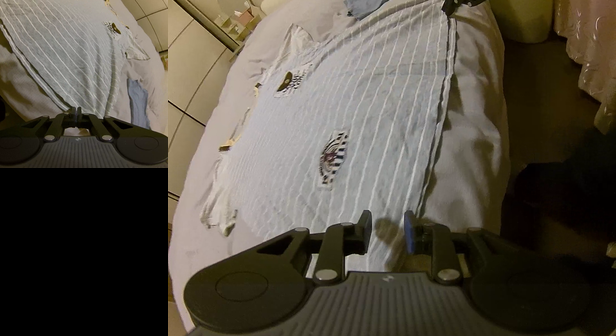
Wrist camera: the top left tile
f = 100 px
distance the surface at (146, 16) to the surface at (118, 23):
1524 mm.
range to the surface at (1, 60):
127 mm.
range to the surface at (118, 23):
469 mm.
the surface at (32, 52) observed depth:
163 mm.
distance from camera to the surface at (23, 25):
148 mm.
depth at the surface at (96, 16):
336 mm.
